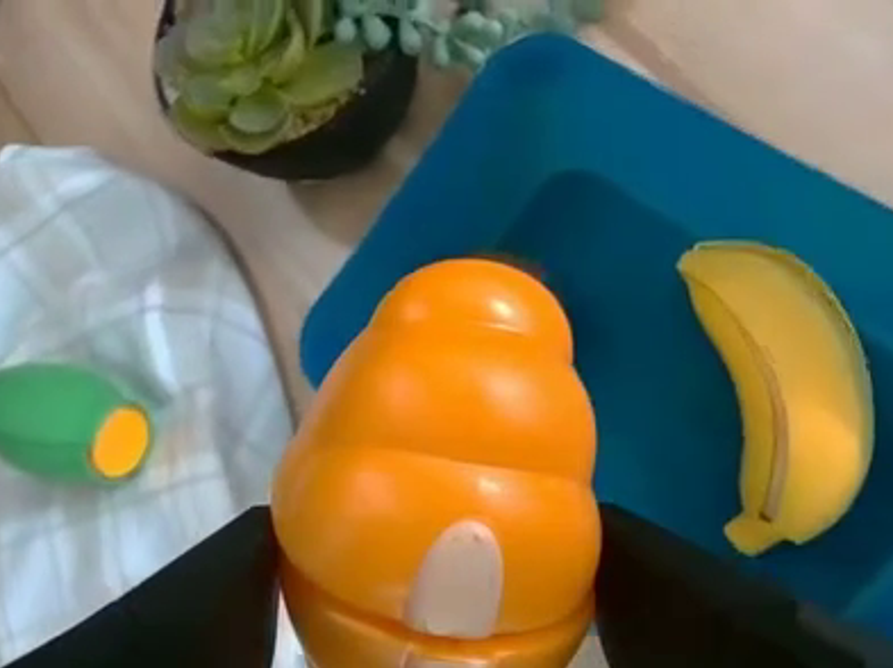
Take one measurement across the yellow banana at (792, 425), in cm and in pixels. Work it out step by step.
Actual span ≈ 8.9 cm
Edge pixels: (760, 243), (813, 538)
Span in the image = √((813 - 760)² + (538 - 243)²) = 300 px
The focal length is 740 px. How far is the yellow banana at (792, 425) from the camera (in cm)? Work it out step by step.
Depth = focal length × actual span / span in the image = 740 × 8.9 / 300 = 22.0 cm
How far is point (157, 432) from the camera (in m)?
0.298
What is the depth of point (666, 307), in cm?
25.4
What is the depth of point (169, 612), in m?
0.072
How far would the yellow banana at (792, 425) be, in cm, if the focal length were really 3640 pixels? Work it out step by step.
Depth = focal length × actual span / span in the image = 3640 × 8.9 / 300 = 108.0 cm
